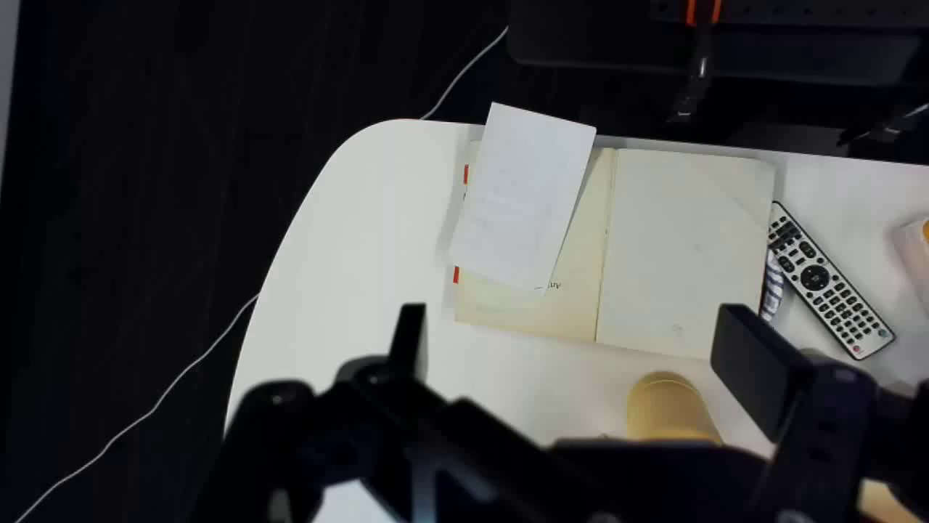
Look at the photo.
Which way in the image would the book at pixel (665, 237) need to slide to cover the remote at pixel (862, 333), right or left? right
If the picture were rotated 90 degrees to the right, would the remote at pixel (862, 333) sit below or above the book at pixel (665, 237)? below
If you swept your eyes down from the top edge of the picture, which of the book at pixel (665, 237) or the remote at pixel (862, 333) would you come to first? the book
